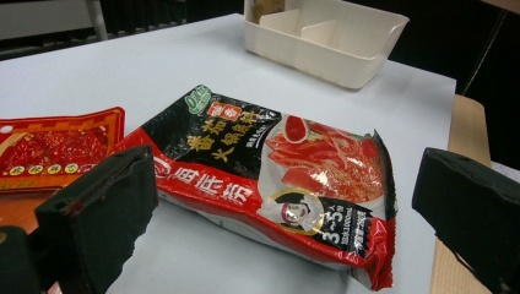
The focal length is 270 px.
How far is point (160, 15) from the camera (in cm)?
237.1
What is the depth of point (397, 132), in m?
0.32
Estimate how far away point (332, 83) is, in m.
0.40
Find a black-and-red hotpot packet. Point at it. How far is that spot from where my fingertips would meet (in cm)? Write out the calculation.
Where the fingertips would meet: at (282, 164), depth ~ 11.4 cm
Black-and-red hotpot packet: at (286, 178), depth ~ 18.8 cm
Forward = object depth - fingertip depth = 18.8 - 11.4 = 7.4 cm
Right of the fingertips ~ 0.9 cm
Down from the fingertips ~ 1.4 cm
Total distance = sqrt(forward**2 + right**2 + down**2) = sqrt(7.4**2 + 0.9**2 + 1.4**2) = 7.6 cm
